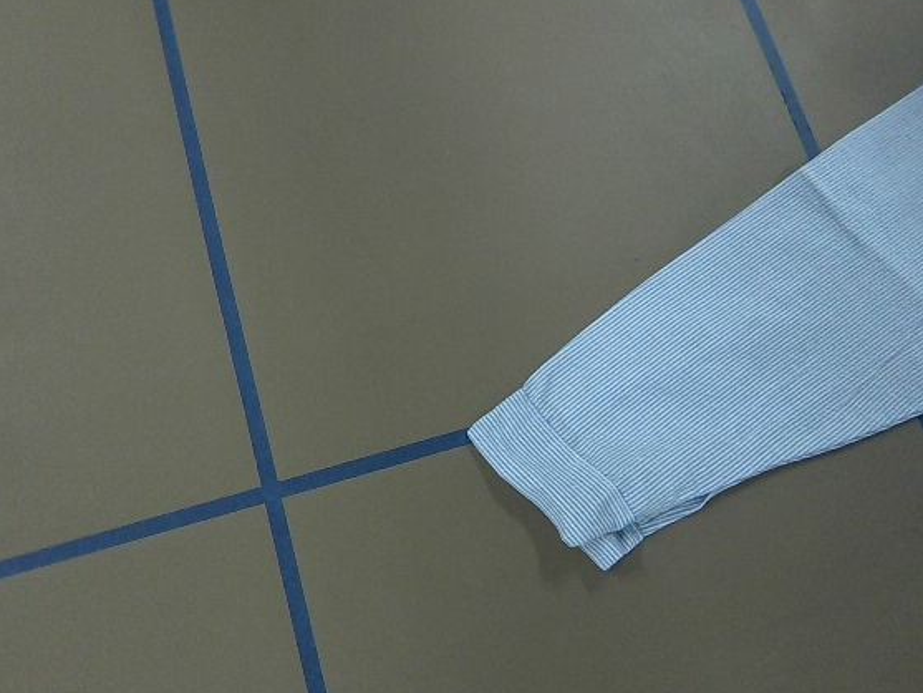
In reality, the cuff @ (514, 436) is 1.5in wide.
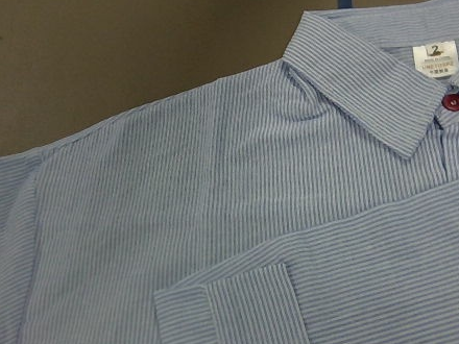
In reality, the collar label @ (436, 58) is 1.0in wide.
